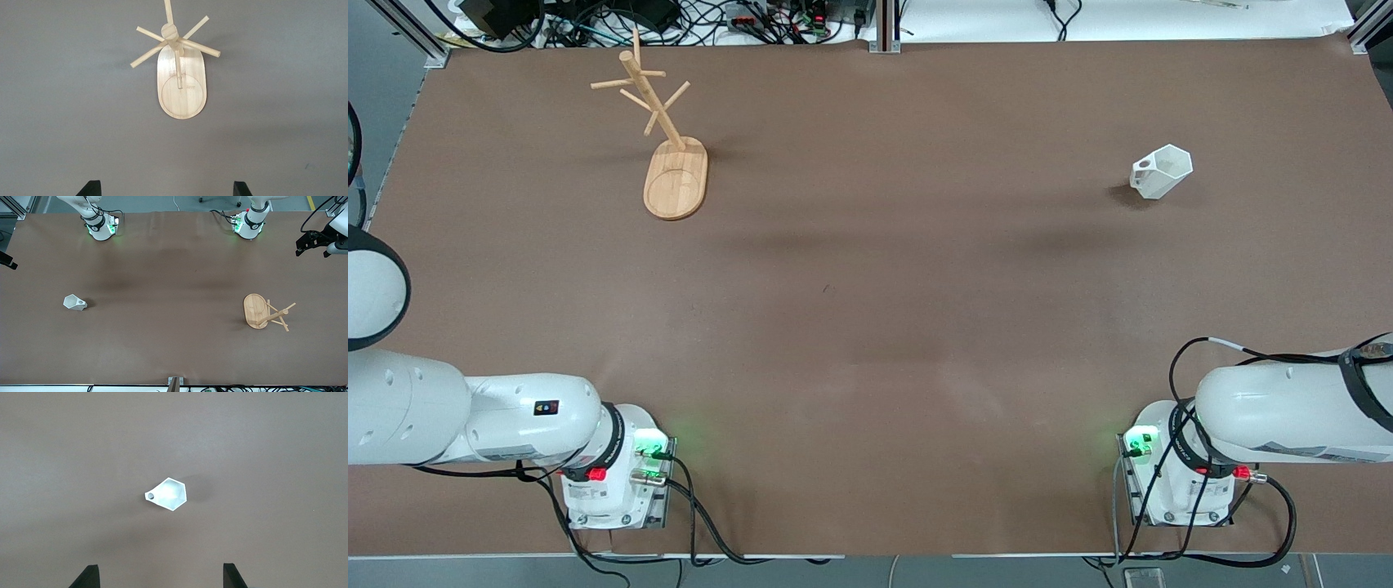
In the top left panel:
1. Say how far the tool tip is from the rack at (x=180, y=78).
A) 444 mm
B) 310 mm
A
